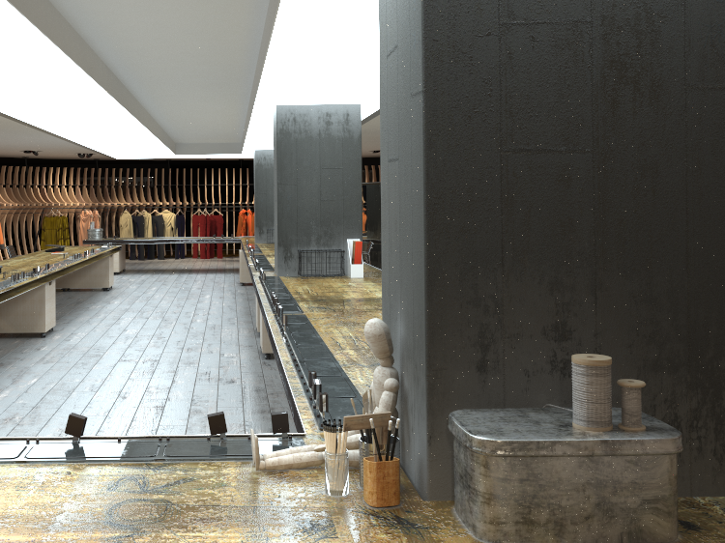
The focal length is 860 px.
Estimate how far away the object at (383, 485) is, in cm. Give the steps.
Edges: (373, 457), (373, 507)
Actual size ≈ 12.7 cm
Size in pixels = 507 - 457 = 50 px
Distance = focal length · actual size / size in pixels = 860 · 12.7 / 50 = 218.4 cm
